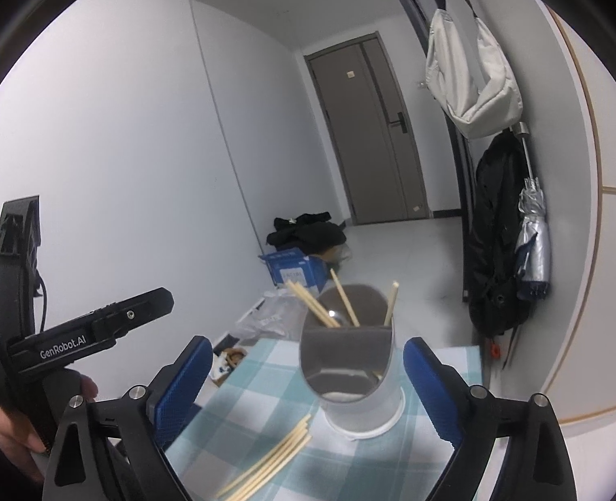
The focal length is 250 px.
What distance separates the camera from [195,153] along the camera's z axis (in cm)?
113.6

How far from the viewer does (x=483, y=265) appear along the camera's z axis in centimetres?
43.6

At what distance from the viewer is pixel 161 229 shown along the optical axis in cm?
96.1

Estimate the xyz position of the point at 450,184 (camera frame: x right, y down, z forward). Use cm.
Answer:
(137.0, -66.3, 207.8)

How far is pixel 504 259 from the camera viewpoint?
394 mm

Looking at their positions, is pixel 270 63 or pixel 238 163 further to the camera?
pixel 270 63

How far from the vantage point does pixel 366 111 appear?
216.8 centimetres

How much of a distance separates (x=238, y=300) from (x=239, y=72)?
1579 mm

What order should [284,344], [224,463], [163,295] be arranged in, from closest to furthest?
[163,295]
[224,463]
[284,344]

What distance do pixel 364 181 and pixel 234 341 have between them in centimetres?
201.7

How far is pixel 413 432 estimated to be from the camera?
236 mm

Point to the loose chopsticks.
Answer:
[268, 465]

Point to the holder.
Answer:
[349, 372]

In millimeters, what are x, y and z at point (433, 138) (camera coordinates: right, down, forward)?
(1167, -1081, 1975)

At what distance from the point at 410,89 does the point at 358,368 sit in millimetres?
2479

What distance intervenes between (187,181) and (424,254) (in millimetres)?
1539

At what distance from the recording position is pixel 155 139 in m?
0.926

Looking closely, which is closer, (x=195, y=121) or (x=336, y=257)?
(x=195, y=121)

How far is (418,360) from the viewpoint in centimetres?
8.9
